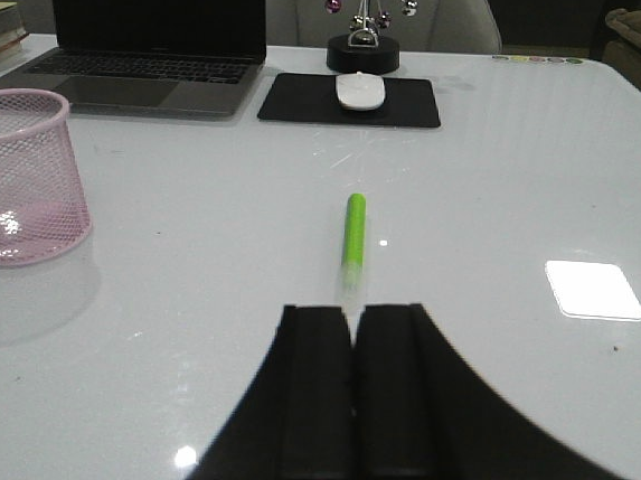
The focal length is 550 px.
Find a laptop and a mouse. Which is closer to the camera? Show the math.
Laptop: pixel (160, 21), depth ≈ 77.7 cm
Mouse: pixel (361, 91), depth ≈ 64.6 cm
Depths: 64.6 < 77.7
Closer to the camera: mouse
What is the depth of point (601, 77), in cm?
78.3
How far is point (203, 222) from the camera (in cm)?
44.1
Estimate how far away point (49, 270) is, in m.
0.385
